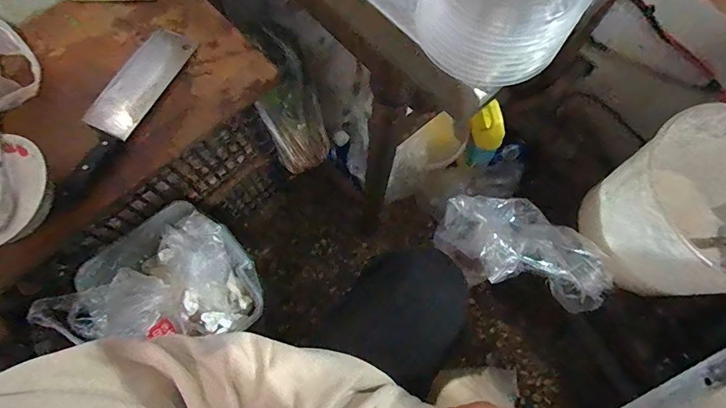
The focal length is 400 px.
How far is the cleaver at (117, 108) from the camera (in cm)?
56.1
